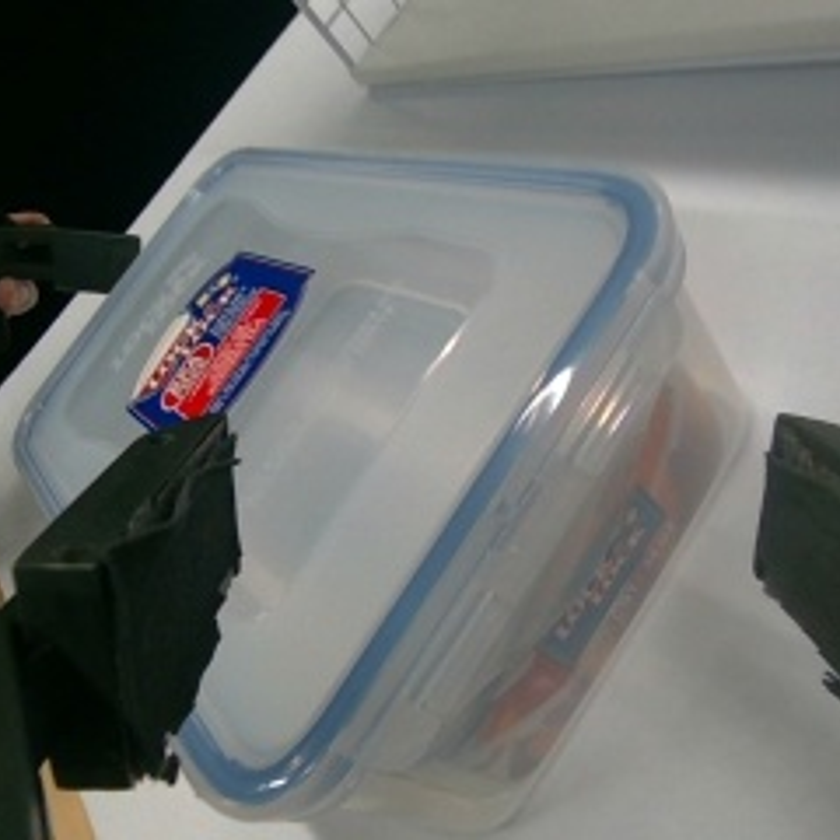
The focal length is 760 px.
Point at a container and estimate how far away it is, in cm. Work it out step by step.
Pixel: (414, 309)
Edge pixels: (182, 764), (540, 167)
Size in pixels = sqrt((540 - 182)^2 + (764 - 167)^2) = 696 px
True size ≈ 12.4 cm
Depth = focal length * true size / size in pixels = 760 * 12.4 / 696 = 13.5 cm
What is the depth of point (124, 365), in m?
0.21
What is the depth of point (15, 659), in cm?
6.3
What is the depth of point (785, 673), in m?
0.14
